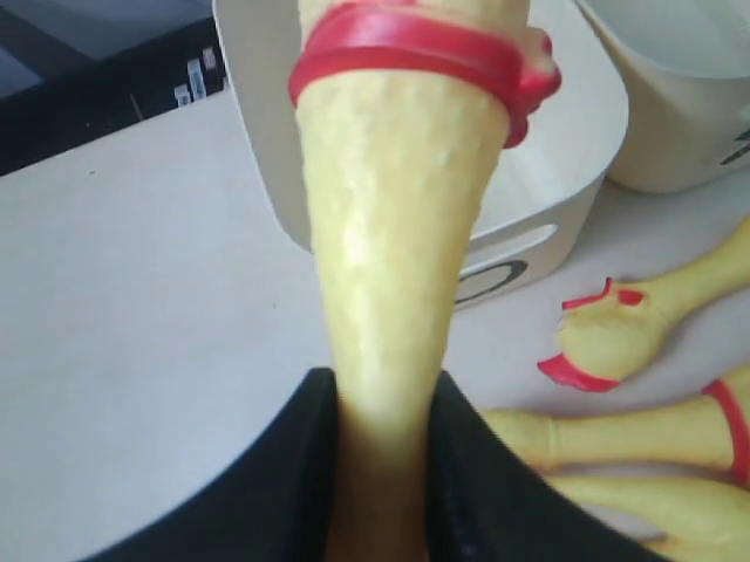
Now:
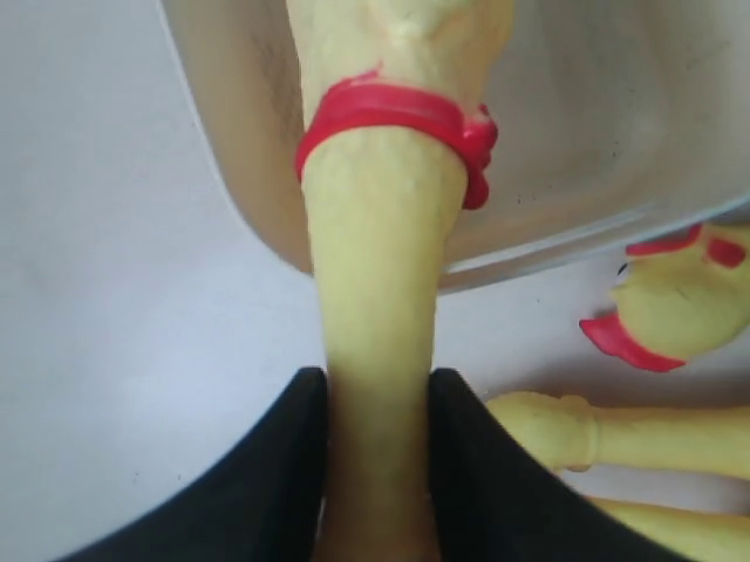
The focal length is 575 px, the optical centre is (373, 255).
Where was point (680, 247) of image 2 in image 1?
[599, 298]
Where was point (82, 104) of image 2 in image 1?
[164, 242]
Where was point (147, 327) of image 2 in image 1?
[195, 404]
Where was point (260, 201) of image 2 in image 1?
[300, 228]
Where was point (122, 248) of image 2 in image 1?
[182, 343]
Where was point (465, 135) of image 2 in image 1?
moved
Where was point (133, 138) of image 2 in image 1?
[199, 262]
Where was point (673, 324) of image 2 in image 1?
[601, 350]
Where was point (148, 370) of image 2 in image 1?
[192, 442]
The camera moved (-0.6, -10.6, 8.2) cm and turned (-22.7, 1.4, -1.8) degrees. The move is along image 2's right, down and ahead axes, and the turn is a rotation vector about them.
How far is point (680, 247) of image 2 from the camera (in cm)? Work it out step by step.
In image 1: (599, 298)
Lens distortion: small
Without the rotation = (599, 298) rotated by (22.7, -1.4, 1.8) degrees = (595, 72)
Parallax in y = 72 - 247 = -175 px
Pixels from centre = 72 - 255 = -183 px
Depth = (focal length · move down - pixels from centre · move ahead) / parallax = (575 · (-10.6) - (-183) · 8.2) / (-175) = (-6095 - (-1500.6)) / (-175) = -4594.4 / (-175) = 26.3 cm
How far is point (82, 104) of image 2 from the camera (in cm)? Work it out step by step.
In image 1: (164, 242)
Lens distortion: small
Without the rotation = (164, 242) rotated by (22.7, -1.4, 1.8) degrees = (131, -10)
Parallax in y = -10 - 104 = -114 px
Pixels from centre = -10 - 255 = -265 px
Depth = (focal length · move down - pixels from centre · move ahead) / parallax = (575 · (-10.6) - (-265) · 8.2) / (-114) = (-6095 - (-2173)) / (-114) = -3922 / (-114) = 34.4 cm
